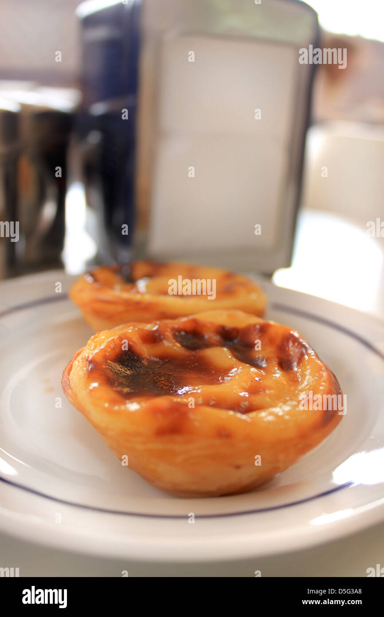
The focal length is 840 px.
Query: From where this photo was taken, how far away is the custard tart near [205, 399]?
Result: 22.6 cm
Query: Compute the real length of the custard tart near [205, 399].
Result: 7.5 cm
